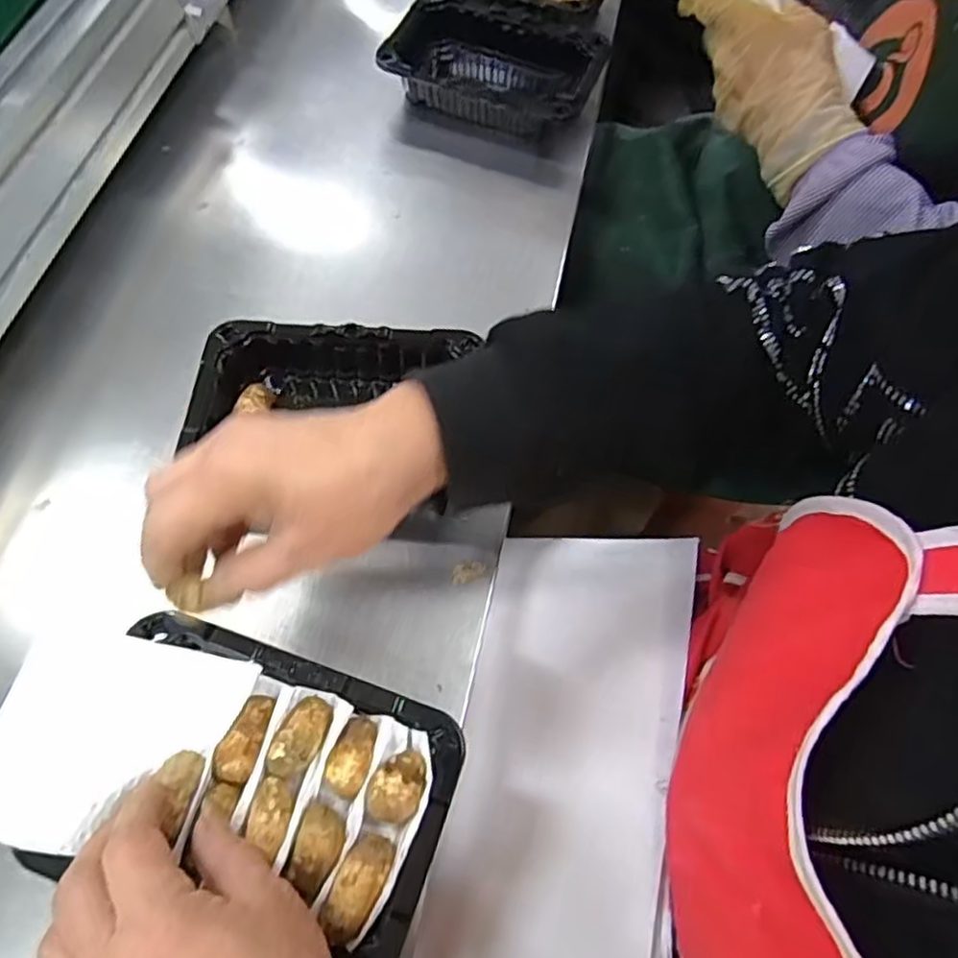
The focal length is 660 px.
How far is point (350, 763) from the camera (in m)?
0.314
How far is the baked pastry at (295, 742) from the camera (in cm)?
31.9
